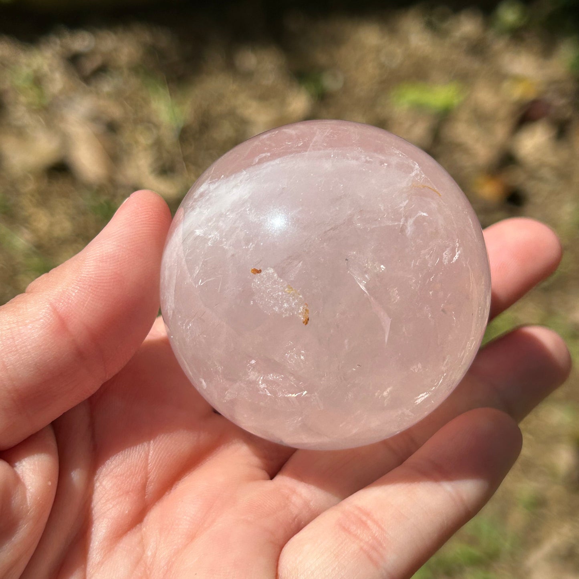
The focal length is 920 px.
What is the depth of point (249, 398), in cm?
17.5
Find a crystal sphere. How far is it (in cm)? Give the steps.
Location: (325, 285)
Edges: (170, 340), (478, 229)
Span in pixels = sqrt((478 - 170)**2 + (340 - 229)**2) = 327 px
True span ~ 6.1 cm
Depth = focal length * true span / span in pixels = 920 * 6.1 / 327 = 17.2 cm
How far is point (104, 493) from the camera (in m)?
0.19
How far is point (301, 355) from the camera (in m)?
0.17
